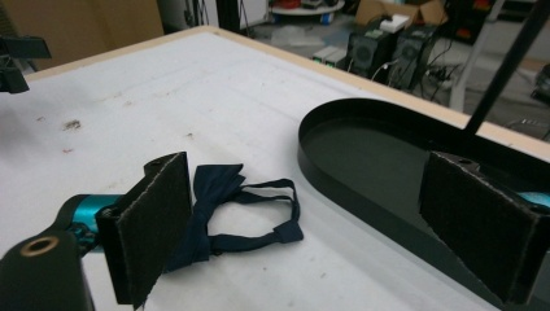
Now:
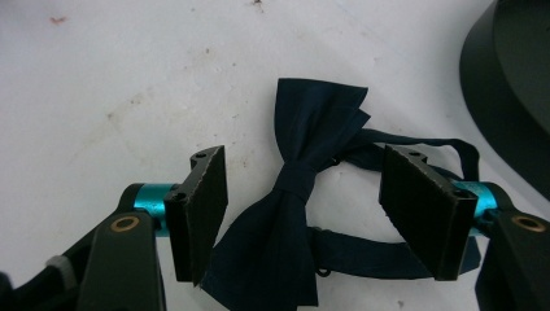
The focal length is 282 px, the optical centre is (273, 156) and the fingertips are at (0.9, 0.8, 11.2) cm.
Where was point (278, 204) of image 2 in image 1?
[193, 219]
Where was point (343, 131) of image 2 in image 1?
[229, 184]
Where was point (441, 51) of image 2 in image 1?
[288, 148]
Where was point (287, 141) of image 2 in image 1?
[199, 190]
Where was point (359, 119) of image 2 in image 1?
[239, 179]
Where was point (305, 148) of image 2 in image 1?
[208, 192]
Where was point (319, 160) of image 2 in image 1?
[216, 197]
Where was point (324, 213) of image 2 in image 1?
[221, 228]
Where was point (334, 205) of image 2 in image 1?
[227, 224]
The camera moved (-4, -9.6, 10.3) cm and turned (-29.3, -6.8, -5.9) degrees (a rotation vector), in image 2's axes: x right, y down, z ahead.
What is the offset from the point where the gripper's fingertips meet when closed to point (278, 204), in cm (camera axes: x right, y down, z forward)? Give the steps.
Match in image 1: (193, 219)
Lens distortion: small
Without the rotation = (193, 219) rotated by (29.3, 6.8, 5.9) degrees = (229, 65)
Shift in y = 65 - 204 = -139 px
Pixels from centre = 65 - 156 = -91 px
Depth = (focal length * move down - pixels from centre * move ahead) / shift = (282 * (-9.6) - (-91) * 10.3) / (-139) = (-2707.2 - (-937.3)) / (-139) = -1769.9 / (-139) = 12.7 cm
Right of the camera = (x - centre x) * depth / focal length = (278 - 273) * 12.7 / 282 = 0.2 cm
Down from the camera = (y - centre y) * depth / focal length = (204 - 156) * 12.7 / 282 = 2.2 cm
Offset = (right, down, depth) - fingertips = (0.2, 2.2, 12.7) - (0.9, 0.8, 11.2) = (-0.7, 1.4, 1.5) cm
If I closed now, would that point be between the fingertips? maybe
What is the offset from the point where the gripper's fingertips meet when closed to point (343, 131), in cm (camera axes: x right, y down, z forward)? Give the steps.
Match in image 1: (229, 184)
Lens distortion: small
Without the rotation = (229, 184) rotated by (29.3, 6.8, 5.9) degrees = (266, 30)
Shift in y = 30 - 131 = -101 px
Pixels from centre = 30 - 156 = -126 px
Depth = (focal length * move down - pixels from centre * move ahead) / shift = (282 * (-9.6) - (-126) * 10.3) / (-101) = (-2707.2 - (-1297.8)) / (-101) = -1409.4 / (-101) = 14.0 cm
Right of the camera = (x - centre x) * depth / focal length = (343 - 273) * 14.0 / 282 = 3.5 cm
Down from the camera = (y - centre y) * depth / focal length = (131 - 156) * 14.0 / 282 = -1.2 cm
Offset = (right, down, depth) - fingertips = (3.5, -1.2, 14.0) - (0.9, 0.8, 11.2) = (2.6, -2.0, 2.8) cm
If I closed now, would that point be between the fingertips? no
